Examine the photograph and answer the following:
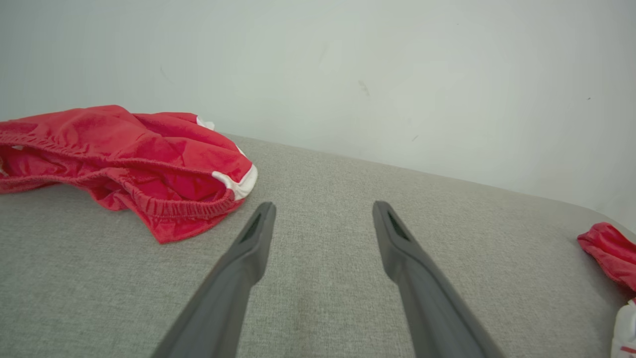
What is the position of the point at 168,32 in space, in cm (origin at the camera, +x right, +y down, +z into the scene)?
(-29.1, -30.6, 45.6)

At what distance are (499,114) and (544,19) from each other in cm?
19.6

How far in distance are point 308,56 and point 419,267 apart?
0.512m

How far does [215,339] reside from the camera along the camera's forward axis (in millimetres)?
57

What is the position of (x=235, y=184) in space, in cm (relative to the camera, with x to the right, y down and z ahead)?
(-7.0, -0.5, 20.5)

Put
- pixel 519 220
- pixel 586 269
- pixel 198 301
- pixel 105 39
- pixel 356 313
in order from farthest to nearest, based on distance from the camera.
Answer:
pixel 105 39 → pixel 519 220 → pixel 586 269 → pixel 356 313 → pixel 198 301

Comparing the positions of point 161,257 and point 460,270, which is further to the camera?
point 460,270

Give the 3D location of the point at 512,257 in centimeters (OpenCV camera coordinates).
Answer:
(21.1, 7.3, 25.8)

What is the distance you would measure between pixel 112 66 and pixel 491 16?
2.530 feet

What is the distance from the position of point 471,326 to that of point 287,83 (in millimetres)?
537

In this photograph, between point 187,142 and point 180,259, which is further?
point 187,142

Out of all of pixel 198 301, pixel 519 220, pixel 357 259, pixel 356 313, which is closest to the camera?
pixel 198 301

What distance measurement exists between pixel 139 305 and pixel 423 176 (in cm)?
39.2

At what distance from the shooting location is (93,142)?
0.202 meters

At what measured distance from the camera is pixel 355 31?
0.466 meters

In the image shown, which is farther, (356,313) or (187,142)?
(187,142)

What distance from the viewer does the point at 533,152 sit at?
61.8 centimetres

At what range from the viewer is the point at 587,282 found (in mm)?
254

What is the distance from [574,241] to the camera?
0.328 metres

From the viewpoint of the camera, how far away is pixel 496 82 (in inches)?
20.57

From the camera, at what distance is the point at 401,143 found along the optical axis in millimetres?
598

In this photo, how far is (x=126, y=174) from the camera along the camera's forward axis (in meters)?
0.175

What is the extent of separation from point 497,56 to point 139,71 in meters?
0.750
